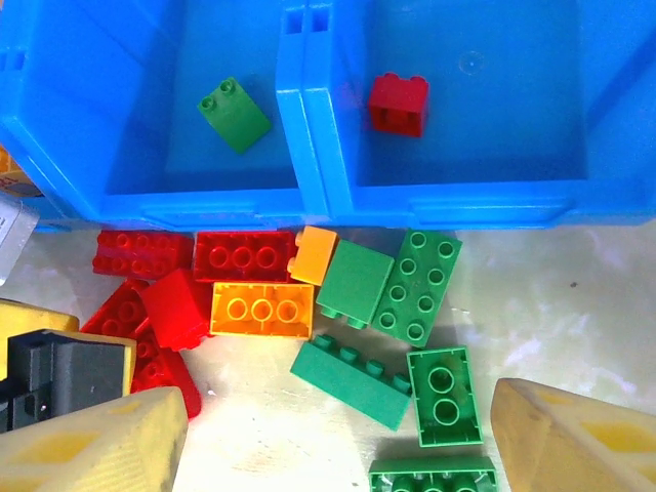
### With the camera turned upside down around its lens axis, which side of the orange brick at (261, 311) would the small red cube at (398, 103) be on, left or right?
Left.

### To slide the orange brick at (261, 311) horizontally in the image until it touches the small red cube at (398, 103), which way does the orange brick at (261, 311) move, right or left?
Right.

